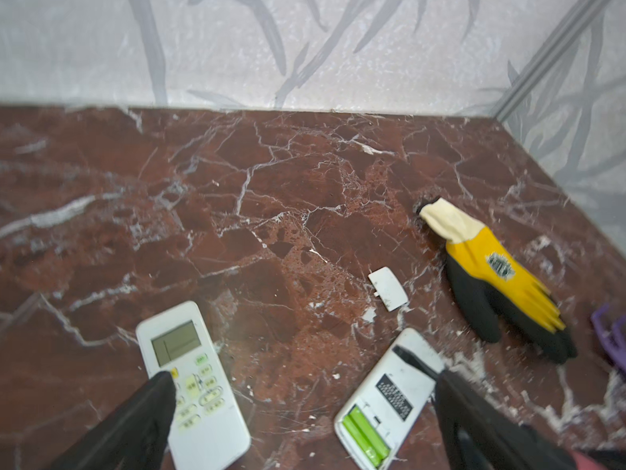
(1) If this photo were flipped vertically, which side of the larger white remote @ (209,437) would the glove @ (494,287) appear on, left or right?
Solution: right
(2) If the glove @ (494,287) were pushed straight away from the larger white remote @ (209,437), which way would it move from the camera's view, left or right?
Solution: right
